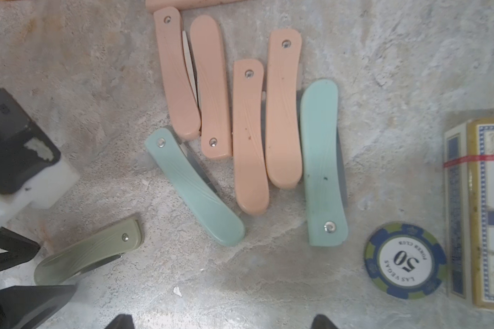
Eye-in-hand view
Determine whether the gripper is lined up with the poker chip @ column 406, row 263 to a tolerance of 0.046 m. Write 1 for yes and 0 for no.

0

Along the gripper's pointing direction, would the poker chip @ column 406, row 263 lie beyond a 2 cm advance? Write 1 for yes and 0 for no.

1

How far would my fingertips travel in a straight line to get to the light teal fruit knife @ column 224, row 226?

approx. 69 mm

